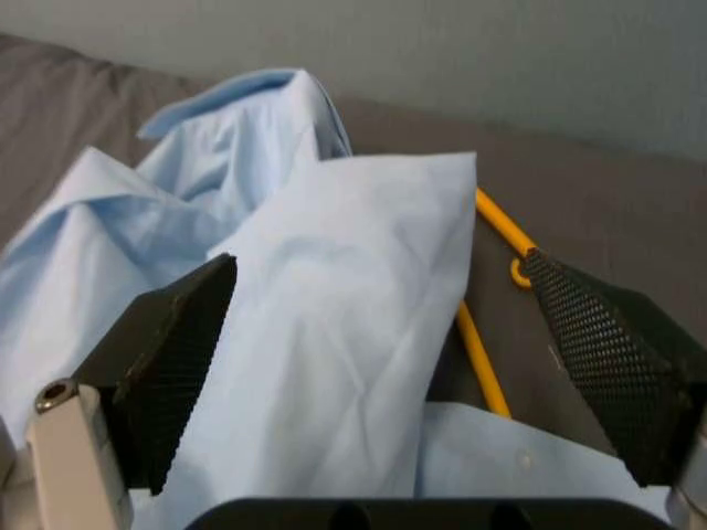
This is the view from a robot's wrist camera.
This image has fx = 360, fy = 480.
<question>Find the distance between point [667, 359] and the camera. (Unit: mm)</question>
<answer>72</answer>
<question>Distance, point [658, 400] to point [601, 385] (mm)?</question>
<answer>15</answer>
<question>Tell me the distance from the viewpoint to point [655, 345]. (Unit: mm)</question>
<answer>76</answer>
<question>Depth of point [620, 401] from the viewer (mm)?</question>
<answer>83</answer>
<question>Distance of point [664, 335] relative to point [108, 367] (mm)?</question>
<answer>120</answer>
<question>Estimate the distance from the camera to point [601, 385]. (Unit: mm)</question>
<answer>88</answer>
